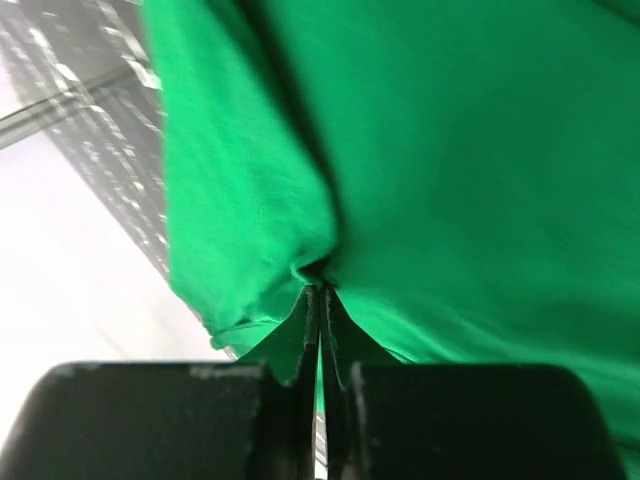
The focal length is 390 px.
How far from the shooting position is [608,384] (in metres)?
0.103

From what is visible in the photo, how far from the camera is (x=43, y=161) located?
2.036 feet

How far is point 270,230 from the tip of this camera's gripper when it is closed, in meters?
0.041

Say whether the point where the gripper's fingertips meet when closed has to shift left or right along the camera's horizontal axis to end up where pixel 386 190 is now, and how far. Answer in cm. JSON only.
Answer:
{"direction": "right", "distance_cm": 2.0}

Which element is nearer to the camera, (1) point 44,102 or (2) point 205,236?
(2) point 205,236

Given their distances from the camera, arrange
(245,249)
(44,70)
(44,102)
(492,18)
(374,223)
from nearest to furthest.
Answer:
1. (492,18)
2. (374,223)
3. (245,249)
4. (44,70)
5. (44,102)

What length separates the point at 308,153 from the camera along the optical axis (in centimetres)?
12.6

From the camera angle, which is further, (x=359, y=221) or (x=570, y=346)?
(x=359, y=221)

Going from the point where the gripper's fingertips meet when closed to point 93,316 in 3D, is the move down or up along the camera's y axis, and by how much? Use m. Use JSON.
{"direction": "down", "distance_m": 0.103}

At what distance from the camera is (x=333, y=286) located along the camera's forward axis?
0.161 m

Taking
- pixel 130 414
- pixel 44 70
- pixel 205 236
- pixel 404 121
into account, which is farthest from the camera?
pixel 44 70

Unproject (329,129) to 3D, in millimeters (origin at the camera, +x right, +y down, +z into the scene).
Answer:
(2, -33, 114)

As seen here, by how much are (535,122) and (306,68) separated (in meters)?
0.060

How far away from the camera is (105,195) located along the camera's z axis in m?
0.552

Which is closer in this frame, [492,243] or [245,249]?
[492,243]

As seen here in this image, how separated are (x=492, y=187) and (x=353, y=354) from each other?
0.049m

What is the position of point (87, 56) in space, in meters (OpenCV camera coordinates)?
(-0.144, -0.114, 0.236)

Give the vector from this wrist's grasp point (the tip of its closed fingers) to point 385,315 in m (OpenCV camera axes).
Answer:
(0.026, 0.008, 0.002)

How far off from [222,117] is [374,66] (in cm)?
7.2

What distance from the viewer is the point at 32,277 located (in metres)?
0.614

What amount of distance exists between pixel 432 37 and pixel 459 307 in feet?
0.258

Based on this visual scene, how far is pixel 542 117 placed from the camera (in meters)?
0.073

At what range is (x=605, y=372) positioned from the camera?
0.330ft

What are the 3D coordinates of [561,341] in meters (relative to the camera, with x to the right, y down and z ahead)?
(0.063, 0.026, 0.103)

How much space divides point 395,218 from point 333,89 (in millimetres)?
41

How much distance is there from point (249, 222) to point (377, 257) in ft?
0.282

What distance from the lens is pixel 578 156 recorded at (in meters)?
0.074
